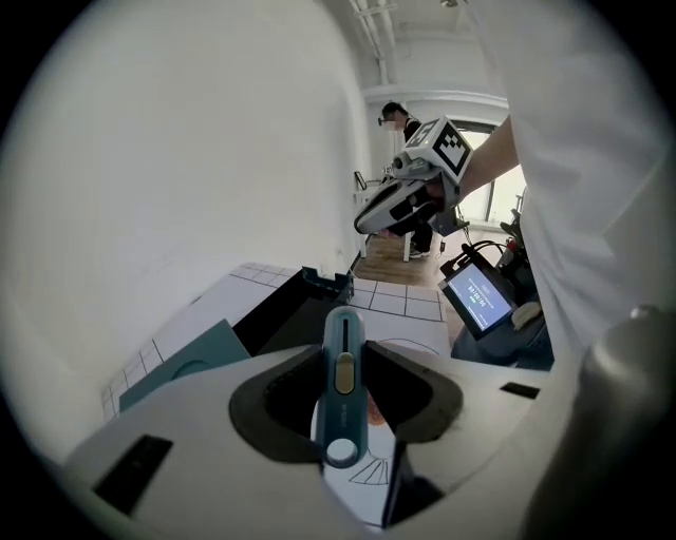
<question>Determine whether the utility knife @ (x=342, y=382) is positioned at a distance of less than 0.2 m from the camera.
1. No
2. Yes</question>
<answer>2.</answer>
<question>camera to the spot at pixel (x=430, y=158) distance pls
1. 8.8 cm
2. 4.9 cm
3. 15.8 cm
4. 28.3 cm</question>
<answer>3.</answer>
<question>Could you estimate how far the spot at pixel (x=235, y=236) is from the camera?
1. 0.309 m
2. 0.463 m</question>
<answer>2.</answer>
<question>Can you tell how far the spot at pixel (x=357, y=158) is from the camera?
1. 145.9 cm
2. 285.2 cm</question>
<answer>1.</answer>
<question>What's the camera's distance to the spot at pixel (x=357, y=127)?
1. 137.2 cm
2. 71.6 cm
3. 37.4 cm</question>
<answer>1.</answer>
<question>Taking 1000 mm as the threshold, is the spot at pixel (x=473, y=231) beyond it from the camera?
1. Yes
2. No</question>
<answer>1.</answer>
